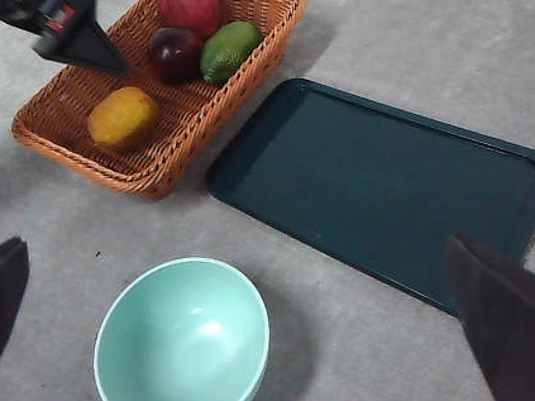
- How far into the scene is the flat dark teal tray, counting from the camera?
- ~19.2 inches.
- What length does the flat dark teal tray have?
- ~10.6 inches.
